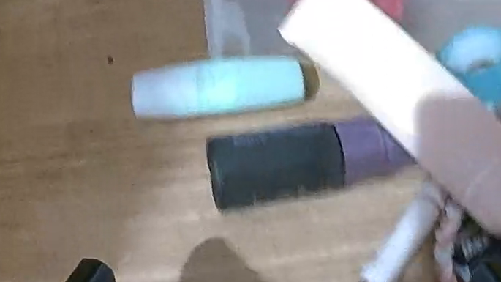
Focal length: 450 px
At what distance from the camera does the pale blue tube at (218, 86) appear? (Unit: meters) 0.18 m
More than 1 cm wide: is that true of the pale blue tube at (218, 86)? Yes
